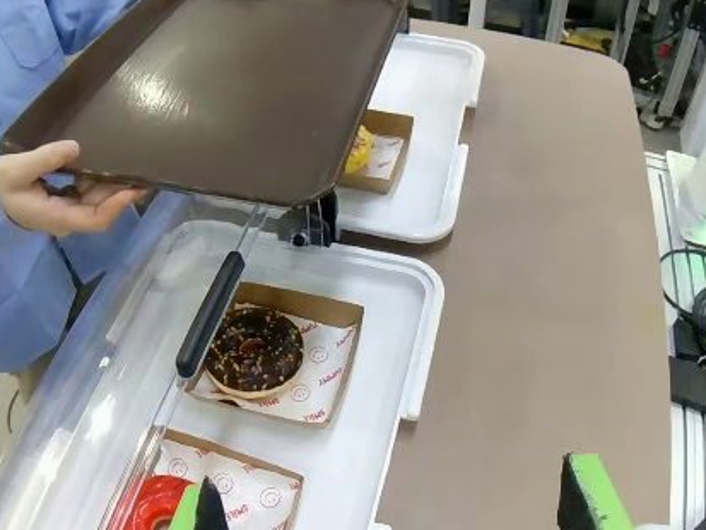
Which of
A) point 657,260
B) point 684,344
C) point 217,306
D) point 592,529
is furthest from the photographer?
point 684,344

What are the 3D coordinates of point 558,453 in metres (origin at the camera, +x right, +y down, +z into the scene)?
(0.187, 0.169, 0.521)

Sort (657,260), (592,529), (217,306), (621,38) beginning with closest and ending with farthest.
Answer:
(592,529) < (217,306) < (657,260) < (621,38)

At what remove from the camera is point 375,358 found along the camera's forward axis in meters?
0.577

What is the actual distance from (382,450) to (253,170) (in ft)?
0.847

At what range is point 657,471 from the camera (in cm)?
50.8

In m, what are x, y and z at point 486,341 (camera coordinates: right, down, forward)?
(0.132, 0.074, 0.600)

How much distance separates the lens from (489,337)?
0.605 m

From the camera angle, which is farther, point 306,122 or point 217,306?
point 306,122

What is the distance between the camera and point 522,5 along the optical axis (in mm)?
2321

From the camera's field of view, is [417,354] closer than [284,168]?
No

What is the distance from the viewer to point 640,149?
2.712 feet

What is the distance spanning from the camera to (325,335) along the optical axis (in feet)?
1.932

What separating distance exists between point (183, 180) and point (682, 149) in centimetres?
239.7

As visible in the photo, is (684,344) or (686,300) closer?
(684,344)

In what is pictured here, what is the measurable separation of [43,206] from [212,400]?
226mm

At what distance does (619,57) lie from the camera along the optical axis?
2.300 metres

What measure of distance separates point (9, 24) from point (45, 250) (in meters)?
0.256

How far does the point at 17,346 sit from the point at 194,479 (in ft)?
1.074

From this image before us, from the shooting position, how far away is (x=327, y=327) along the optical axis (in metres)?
0.597

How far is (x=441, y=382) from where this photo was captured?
0.570 m

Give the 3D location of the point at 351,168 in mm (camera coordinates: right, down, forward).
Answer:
(-2, -115, 733)

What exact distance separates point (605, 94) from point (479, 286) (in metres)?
0.489
